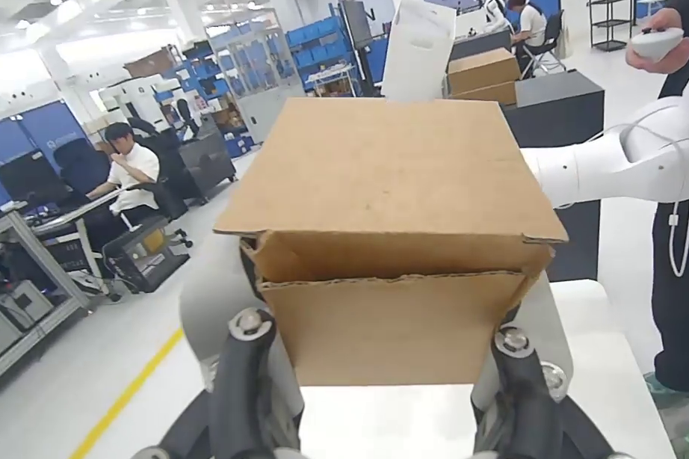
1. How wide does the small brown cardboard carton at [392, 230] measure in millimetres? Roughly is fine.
roughly 75 mm
